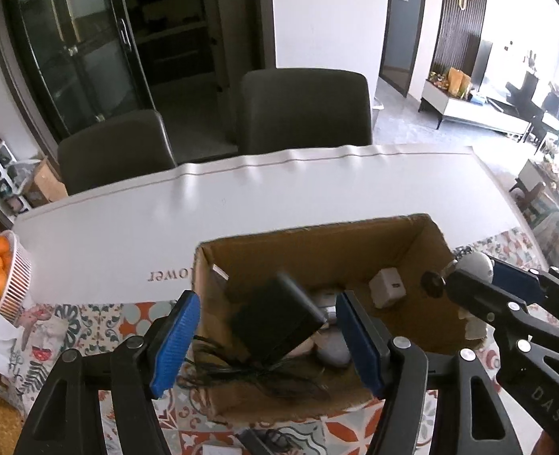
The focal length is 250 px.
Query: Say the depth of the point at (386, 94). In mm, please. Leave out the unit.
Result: 2397
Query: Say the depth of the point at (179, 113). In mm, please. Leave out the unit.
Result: 2059
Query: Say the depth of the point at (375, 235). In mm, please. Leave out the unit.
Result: 235
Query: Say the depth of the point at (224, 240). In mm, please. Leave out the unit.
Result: 211
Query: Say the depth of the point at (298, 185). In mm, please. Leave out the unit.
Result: 458
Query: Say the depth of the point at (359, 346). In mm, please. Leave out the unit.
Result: 83
